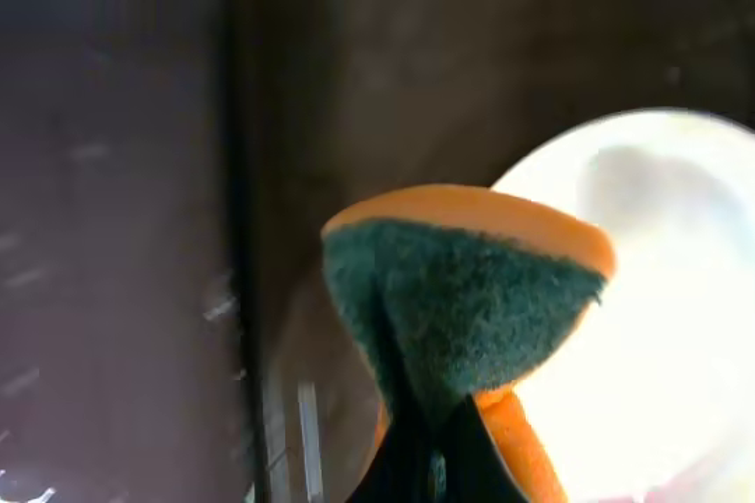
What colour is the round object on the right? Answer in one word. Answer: White
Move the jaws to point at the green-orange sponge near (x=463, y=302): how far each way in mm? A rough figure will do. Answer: 5 to the right, then 25 up
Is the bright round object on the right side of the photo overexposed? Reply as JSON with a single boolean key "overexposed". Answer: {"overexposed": true}
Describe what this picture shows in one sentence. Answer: A dark gripper pinches a folded two-tone sponge above a dark surface, with a bright white round object beside it.
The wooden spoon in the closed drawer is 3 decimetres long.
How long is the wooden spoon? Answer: 3 decimetres
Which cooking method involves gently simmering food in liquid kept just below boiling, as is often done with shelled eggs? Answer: Poaching
